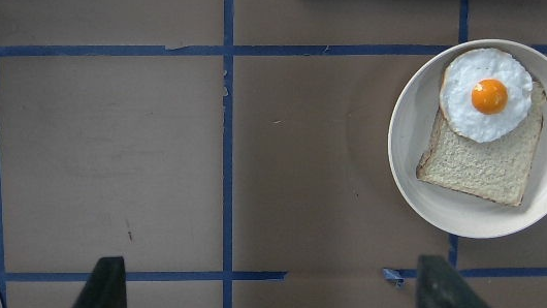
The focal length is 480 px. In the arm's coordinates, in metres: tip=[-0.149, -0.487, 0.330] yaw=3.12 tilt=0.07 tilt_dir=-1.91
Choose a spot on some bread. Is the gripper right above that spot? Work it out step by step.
Bread: pixel (491, 172)
Where the gripper would land: (237, 138)
Offset right in the image ≈ 0.255 m
Offset up in the image ≈ -0.039 m
Image right, in the arm's axes = (cos(yaw), sin(yaw)) = (cos(3.12), sin(3.12)) = (-1.000, 0.022)
Image up, in the arm's axes = (-sin(yaw), cos(yaw)) = (-0.022, -1.000)
Move = offset right × image right + offset up × image up = 0.255 × (-1.000, 0.022) + (-0.039) × (-0.022, -1.000) = (-0.254, 0.045) m
New position = tip + move = (-0.149, -0.487) + (-0.254, 0.045) = (-0.403, -0.442) m
Length of the move = √((-0.254)² + 0.045²) = 0.258 m
Lined up (within 0.02 m)? 0.258 ≥ 0.02, so no
